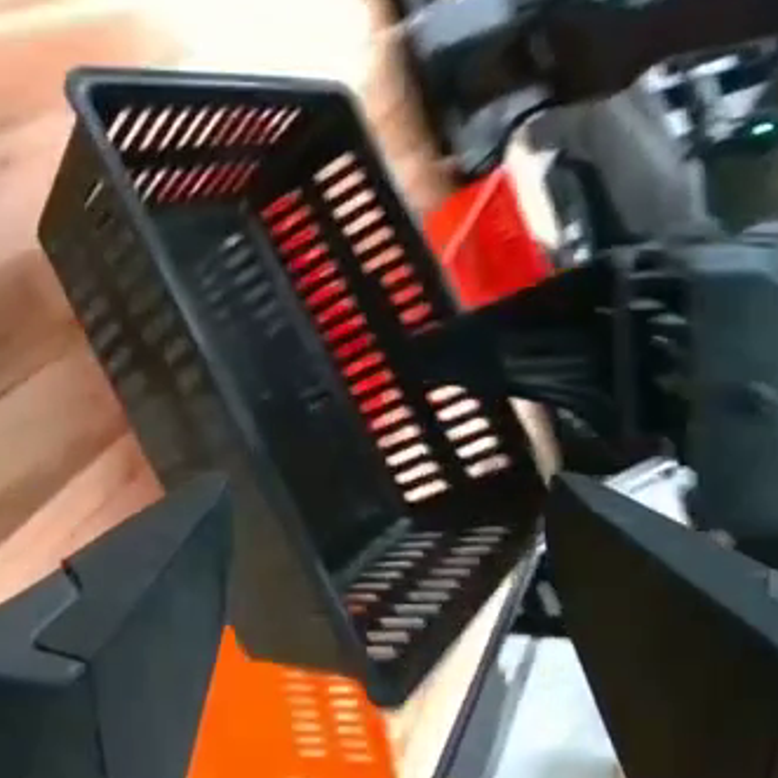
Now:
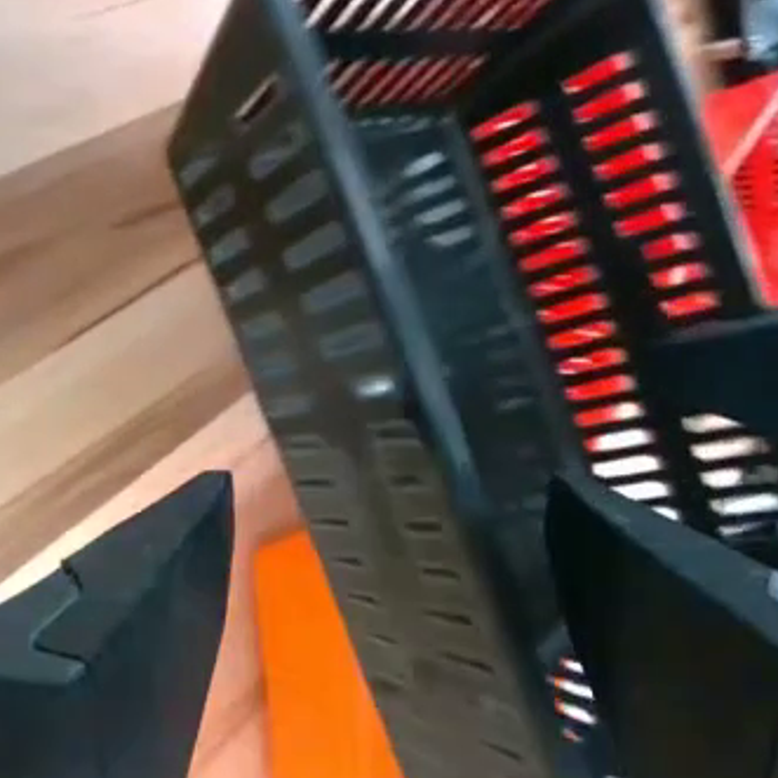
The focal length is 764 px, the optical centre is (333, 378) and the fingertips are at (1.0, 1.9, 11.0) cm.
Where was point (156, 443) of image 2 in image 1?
[8, 520]
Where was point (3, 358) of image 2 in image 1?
out of view
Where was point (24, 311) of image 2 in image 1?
out of view
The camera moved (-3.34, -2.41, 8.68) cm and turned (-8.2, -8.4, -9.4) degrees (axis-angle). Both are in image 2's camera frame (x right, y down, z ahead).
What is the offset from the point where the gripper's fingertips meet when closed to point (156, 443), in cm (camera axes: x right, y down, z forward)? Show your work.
Match in image 1: (8, 520)
Lens distortion: small
Without the rotation = (8, 520) rotated by (8.2, 8.4, 9.4) degrees = (127, 363)
Parallax in y = 363 − 443 = -80 px
Pixels from centre = 363 − 378 = -15 px
Depth = (focal length × move down − pixels from centre × move ahead) / parallax = (764 × (-2.41) − (-15) × 8.68) / (-80) = (-1841.24 − (-130.2)) / (-80) = -1711.04 / (-80) = 21.4 cm
Right of the camera = (x − centre x) × depth / focal length = (156 − 333) × 21.4 / 764 = -5.0 cm
Down from the camera = (y − centre y) × depth / focal length = (443 − 378) × 21.4 / 764 = 1.8 cm
Offset = (right, down, depth) − fingertips = (-5.0, 1.8, 21.4) − (1.0, 1.9, 11.0) = (-6.0, -0.1, 10.4) cm
Between the fingers? no
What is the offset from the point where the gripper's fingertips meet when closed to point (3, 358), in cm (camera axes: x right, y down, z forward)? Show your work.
Match in image 1: out of view, so can't triangulate
Estimated depth ≈ 18.7 cm
Right of the camera = (x − centre x) × depth / focal length = (3 − 333) × 18.7 / 764 = -8.1 cm
Down from the camera = (y − centre y) × depth / focal length = (358 − 378) × 18.7 / 764 = -0.5 cm
Offset = (right, down, depth) − fingertips = (-8.1, -0.5, 18.7) − (1.0, 1.9, 11.0) = (-9.1, -2.4, 7.7) cm
Between the fingers? no
